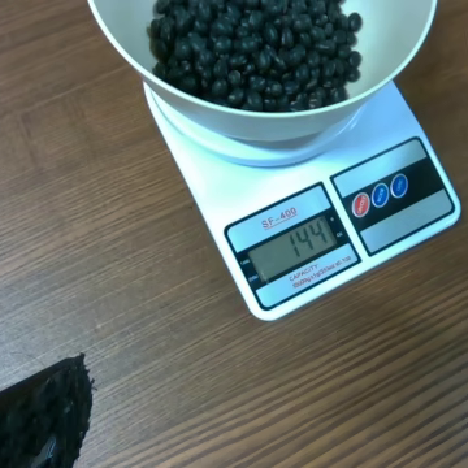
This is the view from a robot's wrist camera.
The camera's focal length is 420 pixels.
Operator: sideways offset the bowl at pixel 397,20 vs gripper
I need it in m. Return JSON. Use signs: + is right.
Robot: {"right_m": 0.055}
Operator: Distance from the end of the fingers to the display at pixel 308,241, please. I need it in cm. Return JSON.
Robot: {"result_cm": 16.2}
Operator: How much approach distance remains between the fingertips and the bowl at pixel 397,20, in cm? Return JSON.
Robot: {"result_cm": 18.9}
